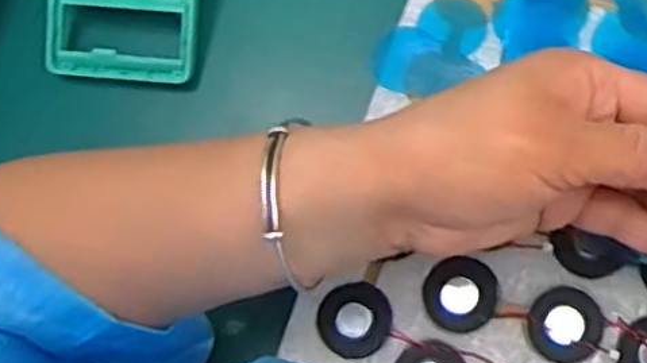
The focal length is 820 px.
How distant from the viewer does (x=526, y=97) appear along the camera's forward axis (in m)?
0.260

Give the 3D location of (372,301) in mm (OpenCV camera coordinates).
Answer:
(22, 55, 372)

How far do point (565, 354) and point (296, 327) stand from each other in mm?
122

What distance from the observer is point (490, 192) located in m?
0.261

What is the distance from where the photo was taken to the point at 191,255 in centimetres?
31.1

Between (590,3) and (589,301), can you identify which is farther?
(590,3)

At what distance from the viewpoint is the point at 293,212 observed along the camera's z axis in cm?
28.4

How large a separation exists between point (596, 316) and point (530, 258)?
38mm

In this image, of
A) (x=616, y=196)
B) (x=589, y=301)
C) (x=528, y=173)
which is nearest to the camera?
(x=528, y=173)

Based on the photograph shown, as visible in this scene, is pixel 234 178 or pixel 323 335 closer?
pixel 234 178

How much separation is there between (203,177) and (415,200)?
87 millimetres

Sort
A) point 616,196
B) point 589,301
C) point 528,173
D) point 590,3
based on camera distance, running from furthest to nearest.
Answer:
point 590,3 → point 589,301 → point 616,196 → point 528,173

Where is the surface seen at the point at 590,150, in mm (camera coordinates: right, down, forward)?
(86, -10, 256)

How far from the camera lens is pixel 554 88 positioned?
26.4cm

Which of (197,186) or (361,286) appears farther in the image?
(361,286)

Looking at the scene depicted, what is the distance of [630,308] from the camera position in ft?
1.134

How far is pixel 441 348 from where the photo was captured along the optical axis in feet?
1.186

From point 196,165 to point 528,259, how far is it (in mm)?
151

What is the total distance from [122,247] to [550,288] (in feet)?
0.589

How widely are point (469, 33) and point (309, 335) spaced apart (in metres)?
0.163

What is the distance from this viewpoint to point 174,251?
0.312 meters

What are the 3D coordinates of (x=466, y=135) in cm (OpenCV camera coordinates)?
(4.5, -1.5, 25.5)

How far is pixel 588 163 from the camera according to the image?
256 mm
